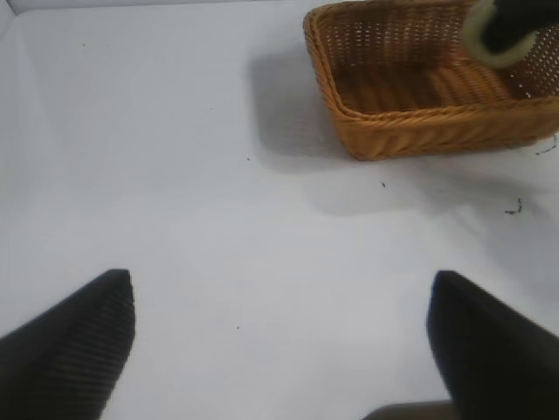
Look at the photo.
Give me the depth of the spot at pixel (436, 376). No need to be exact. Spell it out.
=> thirty-one centimetres
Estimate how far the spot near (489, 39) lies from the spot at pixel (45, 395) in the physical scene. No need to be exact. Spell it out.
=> forty centimetres
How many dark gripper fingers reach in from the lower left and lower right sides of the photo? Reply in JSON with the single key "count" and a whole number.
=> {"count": 2}
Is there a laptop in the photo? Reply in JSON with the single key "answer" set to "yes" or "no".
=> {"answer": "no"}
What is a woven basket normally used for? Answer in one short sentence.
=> It is used for holding, storing or carrying things.
